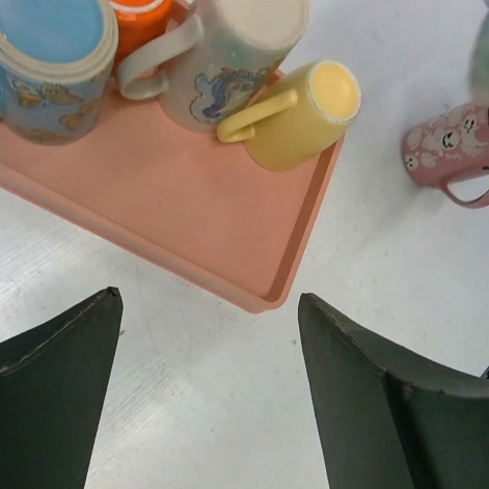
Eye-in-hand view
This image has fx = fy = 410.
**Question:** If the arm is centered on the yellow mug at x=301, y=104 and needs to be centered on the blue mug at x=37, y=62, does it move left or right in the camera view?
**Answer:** left

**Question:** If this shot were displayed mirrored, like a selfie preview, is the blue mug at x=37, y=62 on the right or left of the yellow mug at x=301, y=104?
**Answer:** right

